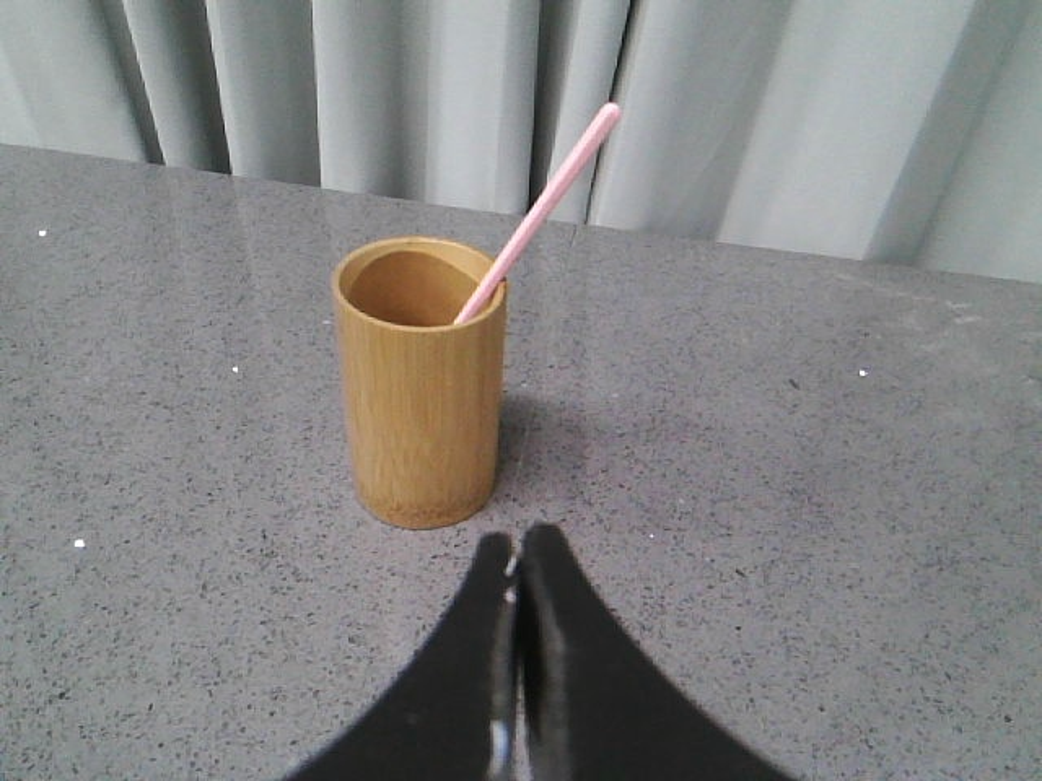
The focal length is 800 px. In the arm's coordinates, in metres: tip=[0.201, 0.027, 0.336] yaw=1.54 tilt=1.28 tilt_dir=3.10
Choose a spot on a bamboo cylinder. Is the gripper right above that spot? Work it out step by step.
Bamboo cylinder: at (420, 375)
Spot straight below the gripper: below the image
Error right in the image ≈ -0.042 m
Error up in the image ≈ 0.202 m
Image right, in the arm's axes = (cos(yaw), sin(yaw)) = (cos(1.54), sin(1.54)) = (0.031, 1.000)
Image up, in the arm's axes = (-sin(yaw), cos(yaw)) = (-1.000, 0.031)
Move = error right * image right + error up * image up = -0.042 * (0.031, 1.000) + 0.202 * (-1.000, 0.031) = (-0.203, -0.036) m
Goal = tip + move = (0.201, 0.027) + (-0.203, -0.036) = (-0.002, -0.009) m
Distance to move = sqrt((-0.203)^2 + (-0.036)^2) = 0.206 m
Lined up (within 0.02 m)? 0.206 >= 0.02, so no
